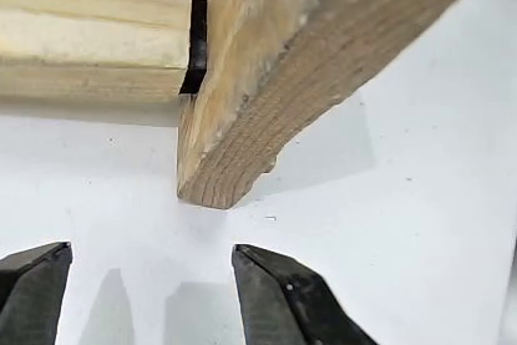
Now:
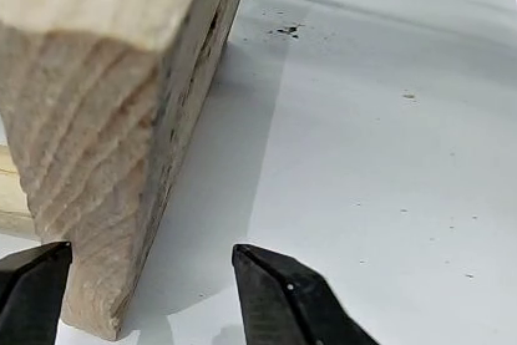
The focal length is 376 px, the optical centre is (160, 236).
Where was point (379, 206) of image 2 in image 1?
[337, 106]
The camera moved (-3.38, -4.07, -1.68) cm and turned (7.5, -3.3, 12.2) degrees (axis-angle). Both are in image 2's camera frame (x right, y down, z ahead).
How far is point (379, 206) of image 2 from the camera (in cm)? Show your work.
In image 1: (337, 106)
Lens distortion: small
With the camera's turn undone = (337, 106) rotated by (-7.5, 3.3, -12.2) degrees = (330, 120)
Parallax in y = 120 - 206 = -86 px
Pixels from centre = 120 - 236 = -116 px
Depth = (focal length * move down - pixels from centre * move ahead) / parallax = (376 * (-4.07) - (-116) * (-1.68)) / (-86) = (-1530.32 - 194.88) / (-86) = -1725.2 / (-86) = 20.1 cm
